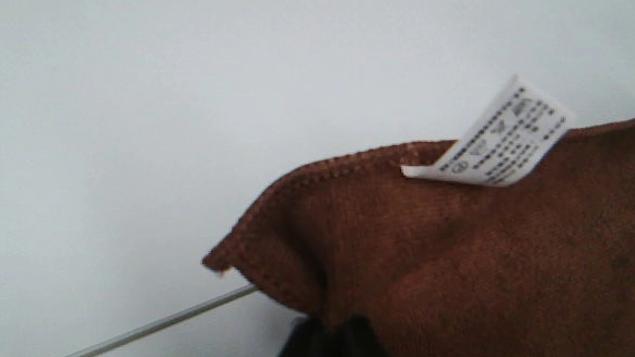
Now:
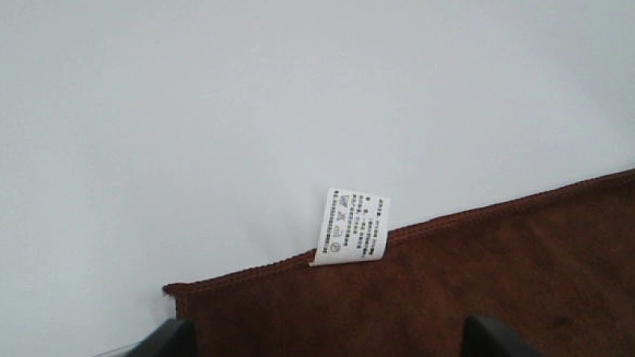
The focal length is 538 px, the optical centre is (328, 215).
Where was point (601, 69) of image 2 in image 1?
[526, 67]
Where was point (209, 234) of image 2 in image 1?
[175, 235]
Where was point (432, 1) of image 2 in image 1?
[375, 3]
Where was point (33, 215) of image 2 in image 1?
[11, 224]
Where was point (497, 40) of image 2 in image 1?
[435, 41]
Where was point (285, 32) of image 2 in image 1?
[238, 36]
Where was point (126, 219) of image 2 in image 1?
[98, 224]
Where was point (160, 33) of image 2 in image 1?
[118, 40]
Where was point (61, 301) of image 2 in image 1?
[44, 302]
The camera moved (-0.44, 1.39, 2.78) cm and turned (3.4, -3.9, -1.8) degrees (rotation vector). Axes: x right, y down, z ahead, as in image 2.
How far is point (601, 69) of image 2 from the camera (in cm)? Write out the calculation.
In image 1: (526, 67)
Lens distortion: small
Without the rotation = (526, 67) rotated by (-3.4, 3.9, 1.8) degrees = (570, 104)
Disparity in y = 104 - 69 = 35 px
Pixels from centre = 104 - 215 = -111 px
Depth = (focal length · move down - pixels from centre · move ahead) / disparity = (538 · 1.39 - (-111) · 2.78) / 35 = (747.82 - (-308.58)) / 35 = 1056.4 / 35 = 30.2 cm
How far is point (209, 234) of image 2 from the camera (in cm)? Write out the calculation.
In image 1: (175, 235)
Lens distortion: small
Without the rotation = (175, 235) rotated by (-3.4, 3.9, 1.8) degrees = (212, 262)
Disparity in y = 262 - 234 = 28 px
Pixels from centre = 262 - 215 = 47 px
Depth = (focal length · move down - pixels from centre · move ahead) / disparity = (538 · 1.39 - 47 · 2.78) / 28 = (747.82 - 130.66) / 28 = 617.16 / 28 = 22.0 cm
